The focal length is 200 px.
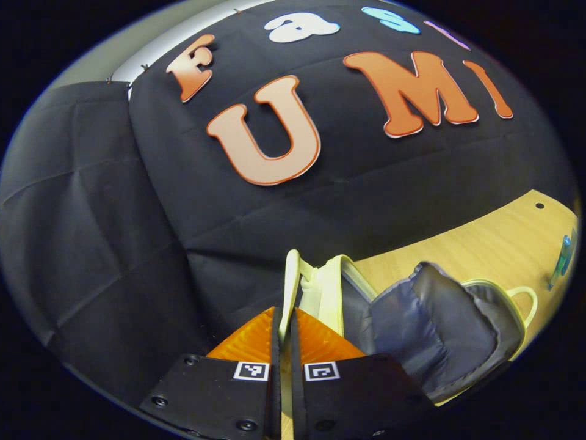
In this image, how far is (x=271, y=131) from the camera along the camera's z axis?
0.503 metres

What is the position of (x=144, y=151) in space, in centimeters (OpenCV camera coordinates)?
(-59.2, -32.0, 57.1)

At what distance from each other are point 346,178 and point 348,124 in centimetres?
17.5

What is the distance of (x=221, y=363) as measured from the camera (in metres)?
0.054

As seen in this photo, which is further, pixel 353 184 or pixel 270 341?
pixel 353 184

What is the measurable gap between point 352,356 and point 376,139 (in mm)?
551

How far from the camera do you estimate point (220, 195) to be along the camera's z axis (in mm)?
605

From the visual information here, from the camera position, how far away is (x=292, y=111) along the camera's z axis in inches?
18.02

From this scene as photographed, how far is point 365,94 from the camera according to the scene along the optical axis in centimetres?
40.9

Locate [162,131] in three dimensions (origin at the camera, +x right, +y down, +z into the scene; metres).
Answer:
(-0.478, -0.378, 0.531)

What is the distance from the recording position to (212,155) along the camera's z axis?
1.819ft

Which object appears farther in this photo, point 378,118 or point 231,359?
point 378,118

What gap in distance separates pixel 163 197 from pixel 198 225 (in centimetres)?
20.5

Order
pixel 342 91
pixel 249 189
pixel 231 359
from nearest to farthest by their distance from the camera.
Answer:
pixel 231 359 < pixel 342 91 < pixel 249 189

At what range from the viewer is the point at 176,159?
22.56 inches

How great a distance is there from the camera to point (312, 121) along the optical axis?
0.468 metres

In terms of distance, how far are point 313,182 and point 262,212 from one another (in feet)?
0.617

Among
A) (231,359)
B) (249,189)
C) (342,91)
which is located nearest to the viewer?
(231,359)

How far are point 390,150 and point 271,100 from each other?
36.6 centimetres

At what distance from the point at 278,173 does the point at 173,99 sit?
51.8cm

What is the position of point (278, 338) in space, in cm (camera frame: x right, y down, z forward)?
(-0.7, 7.2, 8.7)

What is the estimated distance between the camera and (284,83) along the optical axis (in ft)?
1.363
